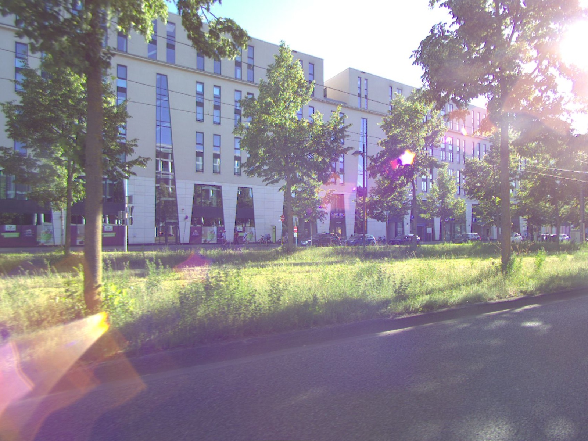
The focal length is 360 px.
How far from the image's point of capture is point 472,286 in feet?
24.7

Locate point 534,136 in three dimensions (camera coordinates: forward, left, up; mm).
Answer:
(11505, -7457, 2496)

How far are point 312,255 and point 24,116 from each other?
499 inches

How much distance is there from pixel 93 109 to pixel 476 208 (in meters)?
52.9

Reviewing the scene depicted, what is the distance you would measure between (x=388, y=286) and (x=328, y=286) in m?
1.21

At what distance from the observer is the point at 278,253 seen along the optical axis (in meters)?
17.0

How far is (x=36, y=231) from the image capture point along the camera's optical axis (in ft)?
110

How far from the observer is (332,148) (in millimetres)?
19905

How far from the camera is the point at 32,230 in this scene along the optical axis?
110ft

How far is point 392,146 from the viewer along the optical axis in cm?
2317

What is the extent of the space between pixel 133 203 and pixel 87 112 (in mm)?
36739

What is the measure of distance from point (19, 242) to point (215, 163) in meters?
21.1

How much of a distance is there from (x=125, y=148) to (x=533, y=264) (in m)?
15.6

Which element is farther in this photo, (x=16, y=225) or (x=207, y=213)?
(x=207, y=213)

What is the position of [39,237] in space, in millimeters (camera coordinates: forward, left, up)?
(33744, 24275, -1531)

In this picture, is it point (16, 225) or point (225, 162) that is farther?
point (225, 162)

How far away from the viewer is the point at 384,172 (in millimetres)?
23803

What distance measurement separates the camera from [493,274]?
8.71 metres

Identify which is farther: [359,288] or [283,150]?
[283,150]

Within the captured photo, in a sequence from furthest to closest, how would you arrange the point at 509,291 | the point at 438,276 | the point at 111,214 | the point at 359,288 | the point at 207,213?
1. the point at 207,213
2. the point at 111,214
3. the point at 438,276
4. the point at 509,291
5. the point at 359,288

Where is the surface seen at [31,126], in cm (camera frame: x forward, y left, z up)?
(1279, 948, 324)

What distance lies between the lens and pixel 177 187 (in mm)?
40699

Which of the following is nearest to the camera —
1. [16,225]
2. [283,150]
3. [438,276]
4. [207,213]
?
[438,276]
